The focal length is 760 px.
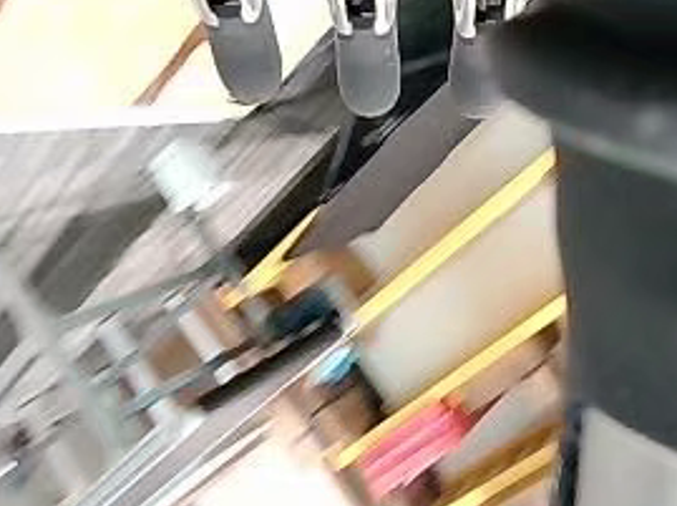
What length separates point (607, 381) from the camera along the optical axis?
0.082 meters

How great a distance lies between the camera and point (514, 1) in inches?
4.84

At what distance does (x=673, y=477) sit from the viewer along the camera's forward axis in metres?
0.081

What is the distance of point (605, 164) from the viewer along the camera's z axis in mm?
64

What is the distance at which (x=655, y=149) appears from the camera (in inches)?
2.21

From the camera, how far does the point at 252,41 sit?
0.162m
